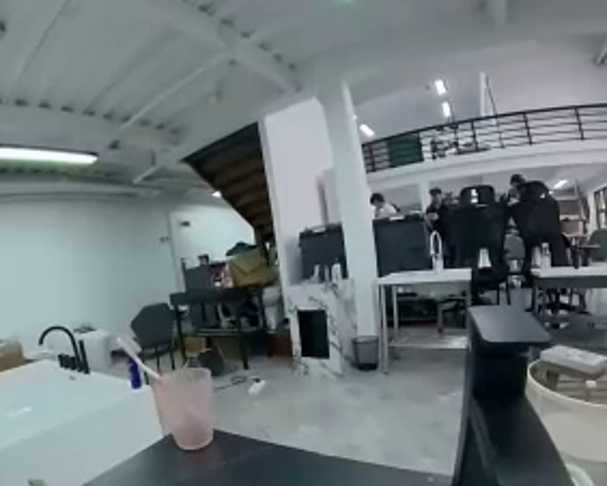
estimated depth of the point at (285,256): 395 cm.
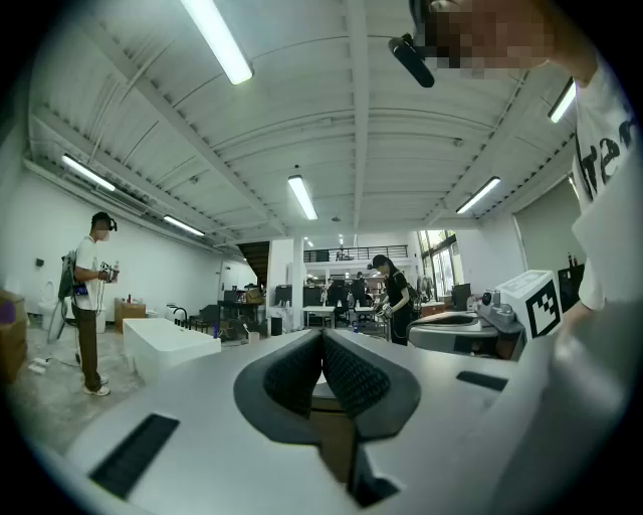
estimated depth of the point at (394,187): 269 cm.
